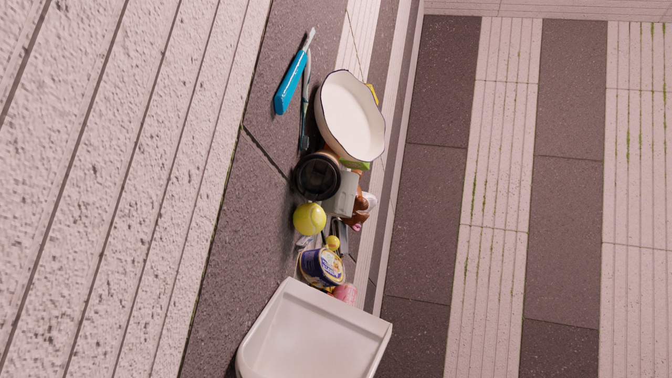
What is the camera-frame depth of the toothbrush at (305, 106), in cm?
90.9
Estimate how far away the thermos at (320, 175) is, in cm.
94.9
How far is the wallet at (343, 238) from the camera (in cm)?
132.7
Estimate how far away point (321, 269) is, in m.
1.038
